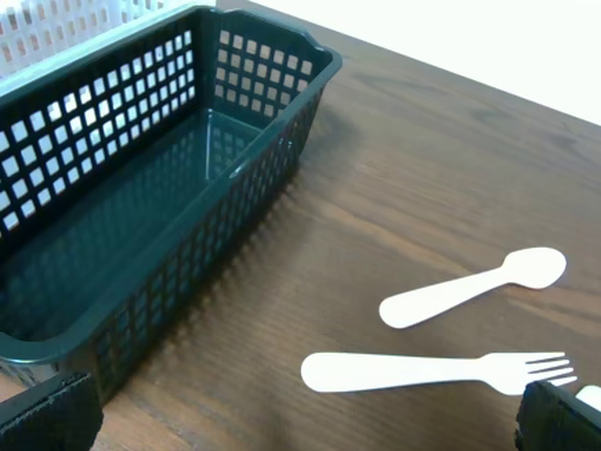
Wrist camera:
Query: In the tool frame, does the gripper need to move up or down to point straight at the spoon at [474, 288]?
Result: down
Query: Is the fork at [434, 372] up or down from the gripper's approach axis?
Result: down
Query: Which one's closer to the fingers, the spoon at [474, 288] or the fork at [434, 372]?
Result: fork
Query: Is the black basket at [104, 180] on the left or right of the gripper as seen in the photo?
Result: left
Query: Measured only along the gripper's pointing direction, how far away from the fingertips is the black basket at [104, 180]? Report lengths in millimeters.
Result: 229
